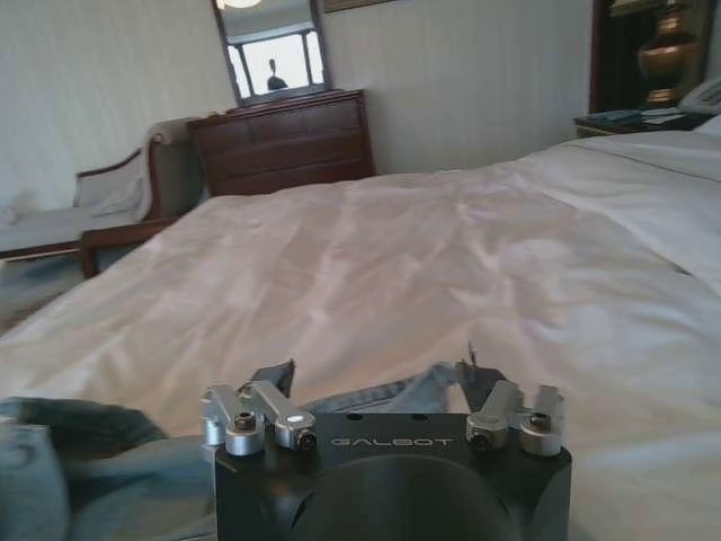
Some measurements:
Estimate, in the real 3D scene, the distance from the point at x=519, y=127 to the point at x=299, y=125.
1.61 m.
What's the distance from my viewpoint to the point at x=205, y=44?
3.07 m.
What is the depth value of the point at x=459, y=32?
2.98 m.
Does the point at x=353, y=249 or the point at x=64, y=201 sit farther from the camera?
The point at x=64, y=201.
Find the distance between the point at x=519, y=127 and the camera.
3.20 m.
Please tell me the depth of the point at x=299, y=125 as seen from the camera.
2.81 m.
